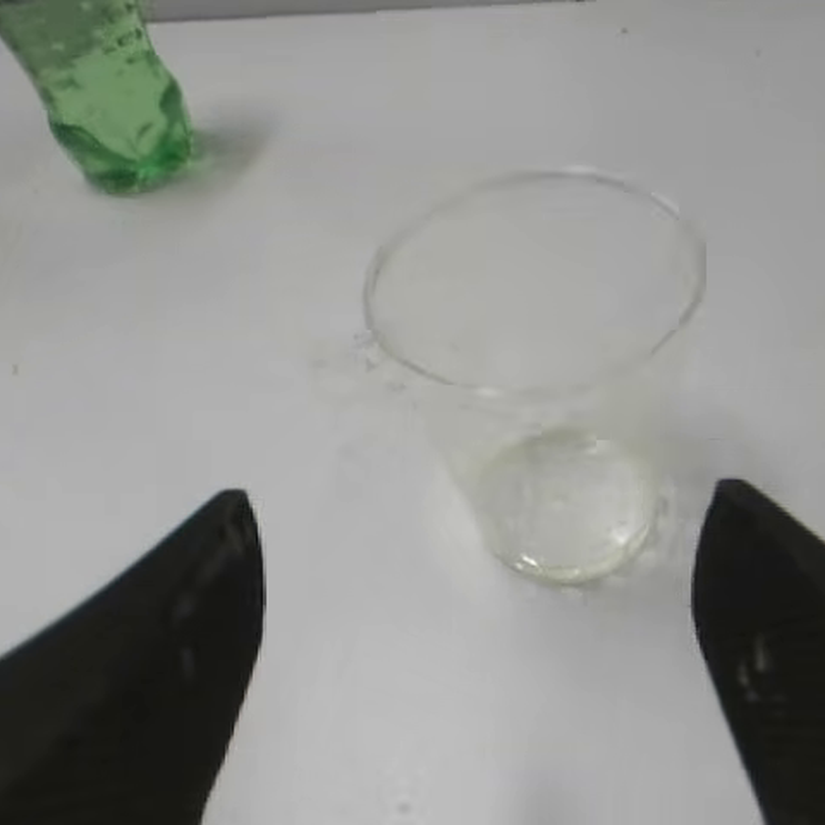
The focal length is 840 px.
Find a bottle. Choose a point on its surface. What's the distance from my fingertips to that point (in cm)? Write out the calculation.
Where the fingertips would meet: pixel (482, 558), depth ≈ 12.1 cm
Bottle: pixel (114, 103), depth ≈ 36.7 cm
Forward = object depth - fingertip depth = 36.7 - 12.1 = 24.6 cm
Right of the fingertips ≈ -16.1 cm
Down from the fingertips ≈ -14.5 cm
Straight-line distance = √(forward² + right² + down²) = √(24.6² + (-16.1)² + (-14.5)²) = 32.8 cm
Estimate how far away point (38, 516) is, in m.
0.270
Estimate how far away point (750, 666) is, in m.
0.105
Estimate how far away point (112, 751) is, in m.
0.072
